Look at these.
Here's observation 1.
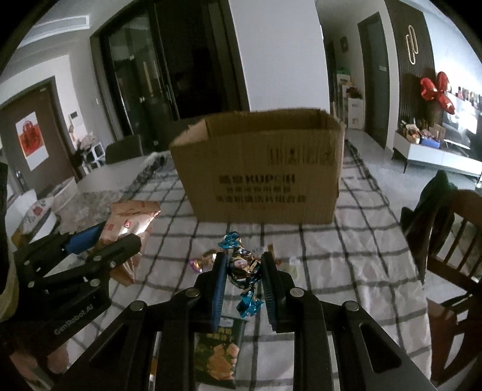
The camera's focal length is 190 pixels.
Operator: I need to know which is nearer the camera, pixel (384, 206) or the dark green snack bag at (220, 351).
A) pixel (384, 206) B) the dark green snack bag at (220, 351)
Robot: B
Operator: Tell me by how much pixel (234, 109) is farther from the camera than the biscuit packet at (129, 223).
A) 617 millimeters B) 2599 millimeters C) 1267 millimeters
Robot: C
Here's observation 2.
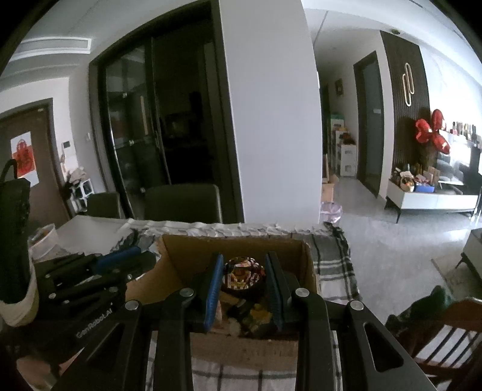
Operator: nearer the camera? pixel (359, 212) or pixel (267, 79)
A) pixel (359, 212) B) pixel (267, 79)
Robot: B
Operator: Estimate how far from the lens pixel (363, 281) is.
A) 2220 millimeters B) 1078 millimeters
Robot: B
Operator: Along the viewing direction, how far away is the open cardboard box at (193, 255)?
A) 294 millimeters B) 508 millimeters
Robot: A
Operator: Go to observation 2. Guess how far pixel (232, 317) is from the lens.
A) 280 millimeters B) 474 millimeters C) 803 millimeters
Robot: A
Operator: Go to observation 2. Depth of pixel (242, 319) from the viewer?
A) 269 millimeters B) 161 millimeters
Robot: A
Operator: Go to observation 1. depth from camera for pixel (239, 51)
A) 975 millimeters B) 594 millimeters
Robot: A
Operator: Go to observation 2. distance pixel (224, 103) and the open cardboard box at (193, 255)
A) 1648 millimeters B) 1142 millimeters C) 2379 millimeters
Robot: B
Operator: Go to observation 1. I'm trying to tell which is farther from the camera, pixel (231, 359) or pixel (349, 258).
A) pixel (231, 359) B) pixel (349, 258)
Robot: B
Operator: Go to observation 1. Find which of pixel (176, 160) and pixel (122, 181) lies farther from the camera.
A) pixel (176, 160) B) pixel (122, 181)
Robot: B
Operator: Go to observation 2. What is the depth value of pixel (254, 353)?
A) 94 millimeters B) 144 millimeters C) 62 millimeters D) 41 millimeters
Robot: B
